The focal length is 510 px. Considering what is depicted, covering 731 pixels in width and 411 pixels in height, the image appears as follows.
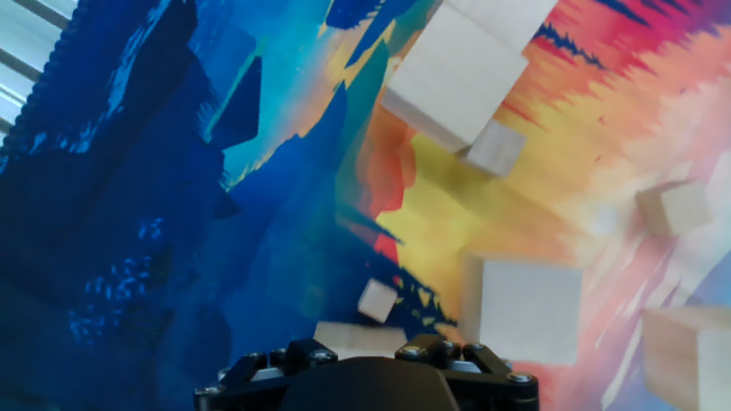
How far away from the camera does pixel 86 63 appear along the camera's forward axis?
34.8 cm

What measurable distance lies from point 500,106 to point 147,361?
301 millimetres

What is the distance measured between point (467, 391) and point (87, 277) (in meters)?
0.310

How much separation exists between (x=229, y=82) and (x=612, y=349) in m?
0.329

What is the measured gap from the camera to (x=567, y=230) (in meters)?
0.366

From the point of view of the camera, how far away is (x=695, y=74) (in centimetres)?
36.4

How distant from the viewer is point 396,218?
0.361 m

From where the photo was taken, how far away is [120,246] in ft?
1.162

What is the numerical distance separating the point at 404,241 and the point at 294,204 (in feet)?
0.267

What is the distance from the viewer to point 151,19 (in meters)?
0.349

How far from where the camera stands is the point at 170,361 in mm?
358

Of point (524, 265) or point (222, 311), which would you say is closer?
point (524, 265)

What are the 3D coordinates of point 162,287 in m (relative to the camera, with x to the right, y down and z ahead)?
(-0.143, 0.051, 0.356)

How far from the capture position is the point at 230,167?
0.355 meters

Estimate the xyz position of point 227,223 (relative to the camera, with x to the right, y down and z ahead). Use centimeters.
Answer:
(-9.8, 0.7, 35.6)

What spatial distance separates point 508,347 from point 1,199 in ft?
1.136

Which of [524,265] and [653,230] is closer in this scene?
[524,265]

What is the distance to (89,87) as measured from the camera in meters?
0.349

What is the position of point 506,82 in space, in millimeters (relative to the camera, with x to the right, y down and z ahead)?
(80, -76, 301)

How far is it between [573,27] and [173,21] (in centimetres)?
27.4
